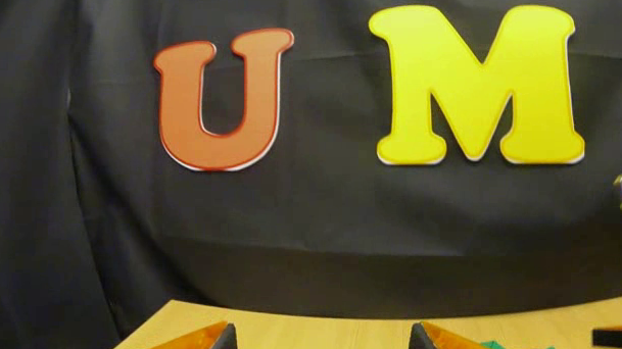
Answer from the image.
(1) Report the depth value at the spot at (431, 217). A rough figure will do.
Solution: 468 mm
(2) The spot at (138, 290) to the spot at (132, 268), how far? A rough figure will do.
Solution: 60 mm
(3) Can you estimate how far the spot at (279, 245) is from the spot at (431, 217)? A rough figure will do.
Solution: 243 mm
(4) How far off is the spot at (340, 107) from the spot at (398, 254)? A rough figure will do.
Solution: 272 mm
